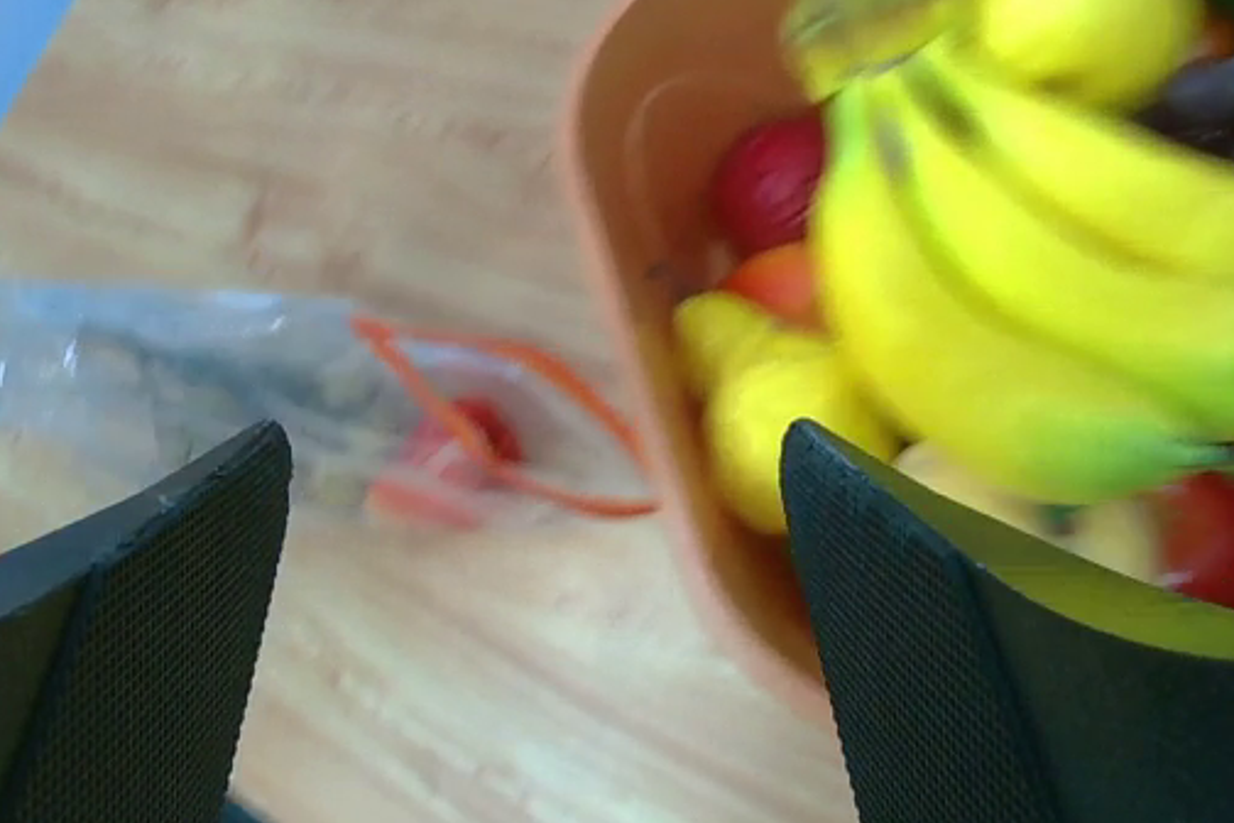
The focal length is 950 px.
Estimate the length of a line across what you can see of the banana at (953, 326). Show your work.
True size ≈ 11.9 cm
Edge pixels: (821, 187), (1115, 496)
Size in pixels = sqrt((1115 - 821)^2 + (496 - 187)^2) = 427 px
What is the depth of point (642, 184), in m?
0.38
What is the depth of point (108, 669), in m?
0.08
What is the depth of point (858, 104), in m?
0.29
